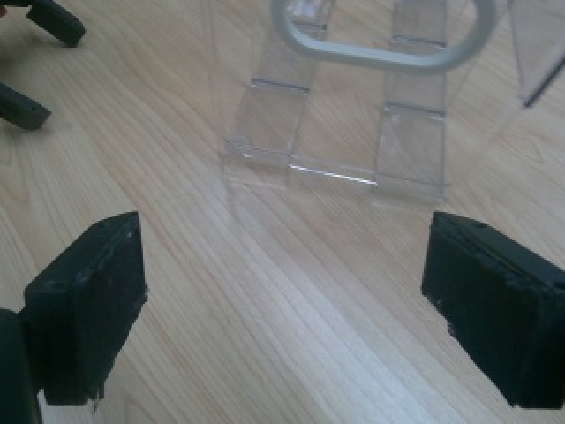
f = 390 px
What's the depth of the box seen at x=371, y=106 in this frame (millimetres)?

284

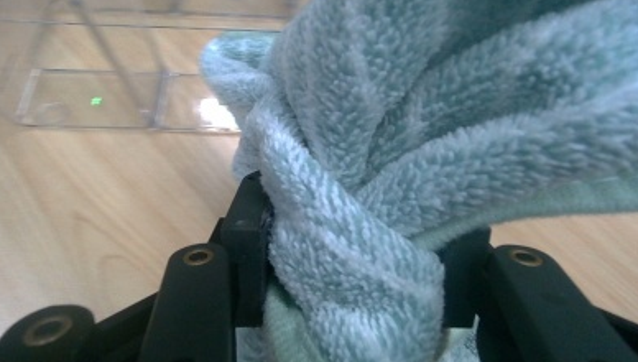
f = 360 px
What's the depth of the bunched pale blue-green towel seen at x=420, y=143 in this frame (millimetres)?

68

